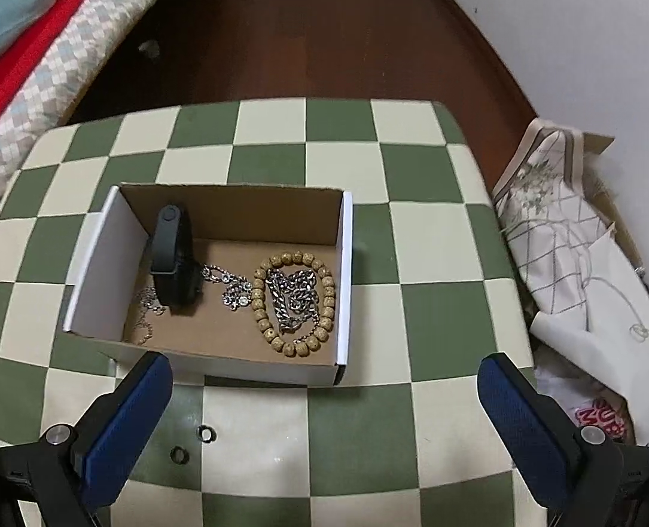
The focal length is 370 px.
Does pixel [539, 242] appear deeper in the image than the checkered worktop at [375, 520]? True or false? true
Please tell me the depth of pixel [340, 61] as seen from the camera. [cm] about 118.7cm
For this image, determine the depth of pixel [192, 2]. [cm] about 149.7cm
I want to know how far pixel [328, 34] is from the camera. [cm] about 129.0cm
